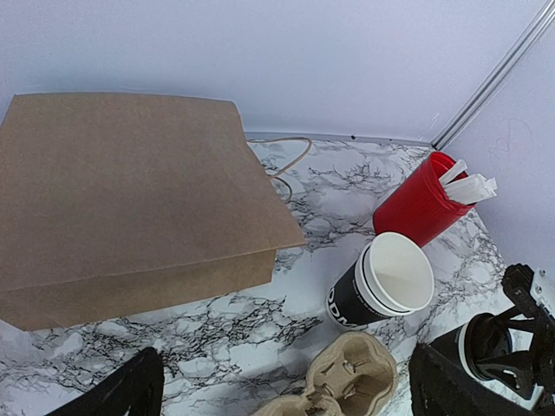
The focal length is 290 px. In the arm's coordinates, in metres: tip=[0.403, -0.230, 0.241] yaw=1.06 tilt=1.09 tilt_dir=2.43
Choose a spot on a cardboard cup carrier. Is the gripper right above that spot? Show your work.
Cardboard cup carrier: pixel (351, 377)
Where the gripper would land: (210, 383)
Gap right in the picture ≈ 0.172 m
Gap up in the picture ≈ 0.008 m
Picture right, in the arm's axes = (cos(yaw), sin(yaw)) = (cos(1.06), sin(1.06)) = (0.489, 0.872)
Picture up, in the arm's axes = (-sin(yaw), cos(yaw)) = (-0.872, 0.489)
Move = gap right · picture right + gap up · picture up = 0.172 · (0.489, 0.872) + 0.008 · (-0.872, 0.489) = (0.077, 0.154) m
Goal = tip + move = (0.403, -0.230) + (0.077, 0.154) = (0.480, -0.076) m
Distance to move = √(0.077² + 0.154²) = 0.172 m
Lined up (within 0.02 m)? 0.172 ≥ 0.02, so no
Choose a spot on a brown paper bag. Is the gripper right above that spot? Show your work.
Brown paper bag: pixel (141, 205)
Where the gripper would land: (210, 383)
Gap right in the picture ≈ -0.089 m
Gap up in the picture ≈ 0.134 m
Picture right, in the arm's axes = (cos(yaw), sin(yaw)) = (cos(1.06), sin(1.06)) = (0.489, 0.872)
Picture up, in the arm's axes = (-sin(yaw), cos(yaw)) = (-0.872, 0.489)
Move = gap right · picture right + gap up · picture up = -0.089 · (0.489, 0.872) + 0.134 · (-0.872, 0.489) = (-0.160, -0.012) m
Goal = tip + move = (0.403, -0.230) + (-0.160, -0.012) = (0.243, -0.242) m
Distance to move = √((-0.160)² + (-0.012)²) = 0.160 m
Lined up (within 0.02 m)? 0.160 ≥ 0.02, so no
